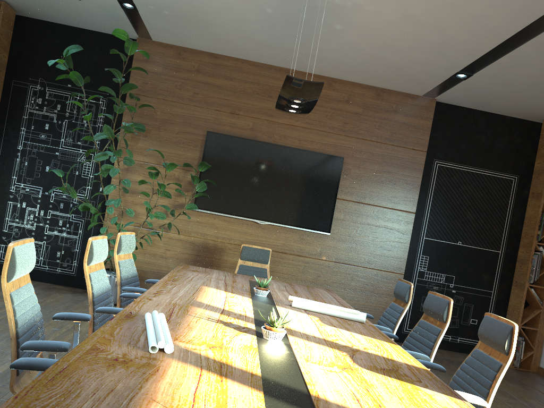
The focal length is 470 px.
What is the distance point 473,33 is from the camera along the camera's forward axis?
4.79 m

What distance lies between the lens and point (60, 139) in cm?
679

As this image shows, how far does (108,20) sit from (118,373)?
582 centimetres

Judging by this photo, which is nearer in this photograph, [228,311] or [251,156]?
[228,311]

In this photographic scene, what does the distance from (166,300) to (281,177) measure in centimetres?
392

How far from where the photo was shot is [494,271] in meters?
7.26

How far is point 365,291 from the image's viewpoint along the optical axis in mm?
7030

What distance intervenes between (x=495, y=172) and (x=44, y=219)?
6781 millimetres

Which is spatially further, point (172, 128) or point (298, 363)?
point (172, 128)

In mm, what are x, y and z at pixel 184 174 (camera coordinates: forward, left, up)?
(6817, 1266, 742)

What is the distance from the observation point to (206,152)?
6.76m

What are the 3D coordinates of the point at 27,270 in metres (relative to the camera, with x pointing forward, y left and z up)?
(2.62, 1.36, -0.25)

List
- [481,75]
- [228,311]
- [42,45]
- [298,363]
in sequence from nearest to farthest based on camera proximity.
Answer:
1. [298,363]
2. [228,311]
3. [481,75]
4. [42,45]

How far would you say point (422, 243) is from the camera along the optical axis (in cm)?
718

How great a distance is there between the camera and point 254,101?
270 inches

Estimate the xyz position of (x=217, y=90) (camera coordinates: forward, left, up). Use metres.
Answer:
(6.83, 0.80, 1.97)

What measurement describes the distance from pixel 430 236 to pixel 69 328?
515cm

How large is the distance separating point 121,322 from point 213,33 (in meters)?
4.66

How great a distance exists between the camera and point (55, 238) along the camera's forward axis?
681 centimetres

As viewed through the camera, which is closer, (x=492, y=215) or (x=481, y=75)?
(x=481, y=75)

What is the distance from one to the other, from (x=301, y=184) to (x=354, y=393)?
5.02m

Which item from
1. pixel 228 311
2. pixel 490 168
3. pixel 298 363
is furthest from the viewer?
pixel 490 168

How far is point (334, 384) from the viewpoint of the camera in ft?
6.90
